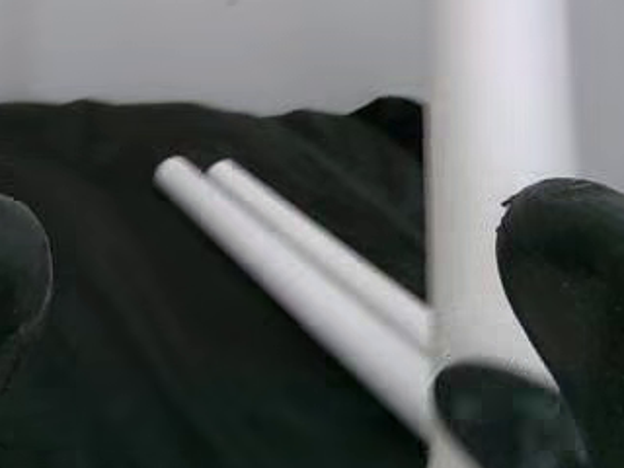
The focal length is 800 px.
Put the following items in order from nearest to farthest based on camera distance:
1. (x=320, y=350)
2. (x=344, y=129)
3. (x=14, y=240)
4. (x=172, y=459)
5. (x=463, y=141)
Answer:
(x=14, y=240)
(x=463, y=141)
(x=172, y=459)
(x=320, y=350)
(x=344, y=129)

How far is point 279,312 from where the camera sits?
1.603 ft

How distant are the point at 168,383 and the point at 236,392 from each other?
0.04 m

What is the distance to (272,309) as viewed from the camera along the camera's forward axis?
489 millimetres

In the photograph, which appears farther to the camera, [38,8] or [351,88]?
[351,88]

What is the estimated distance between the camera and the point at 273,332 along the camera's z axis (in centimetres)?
46.9

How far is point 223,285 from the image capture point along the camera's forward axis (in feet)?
1.61

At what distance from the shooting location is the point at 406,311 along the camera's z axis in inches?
19.40

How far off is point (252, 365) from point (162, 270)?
88 mm

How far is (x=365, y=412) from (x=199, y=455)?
0.11 meters

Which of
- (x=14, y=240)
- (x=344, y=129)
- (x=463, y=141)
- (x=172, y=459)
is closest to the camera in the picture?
(x=14, y=240)

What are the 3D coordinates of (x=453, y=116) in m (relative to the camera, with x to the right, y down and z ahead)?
(0.041, -0.035, 0.236)

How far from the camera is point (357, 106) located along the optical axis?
85.3 cm

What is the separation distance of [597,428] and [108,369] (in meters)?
0.33

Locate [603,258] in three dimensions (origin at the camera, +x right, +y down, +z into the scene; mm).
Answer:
(29, 2, 85)

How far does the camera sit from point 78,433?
13.68 inches

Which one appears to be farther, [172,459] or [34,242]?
[172,459]

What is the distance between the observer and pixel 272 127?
2.426ft

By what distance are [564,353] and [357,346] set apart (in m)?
0.37

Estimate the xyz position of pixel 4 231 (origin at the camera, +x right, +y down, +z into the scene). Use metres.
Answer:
(-0.034, 0.000, 0.086)

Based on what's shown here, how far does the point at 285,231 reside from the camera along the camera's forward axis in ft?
1.80

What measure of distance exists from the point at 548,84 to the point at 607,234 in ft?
0.52

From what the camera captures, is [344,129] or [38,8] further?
[344,129]
